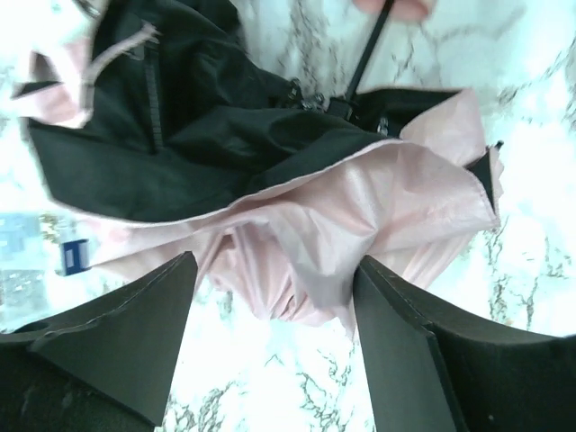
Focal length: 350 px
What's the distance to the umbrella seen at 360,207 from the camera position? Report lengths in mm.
132 mm.
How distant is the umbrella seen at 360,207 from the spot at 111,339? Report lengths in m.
0.092 m.
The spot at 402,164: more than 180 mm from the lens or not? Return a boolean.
False
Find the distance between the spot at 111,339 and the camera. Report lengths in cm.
7.6 cm.
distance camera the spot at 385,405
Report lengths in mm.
101 mm.
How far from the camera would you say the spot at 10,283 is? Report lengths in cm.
32.9 cm.
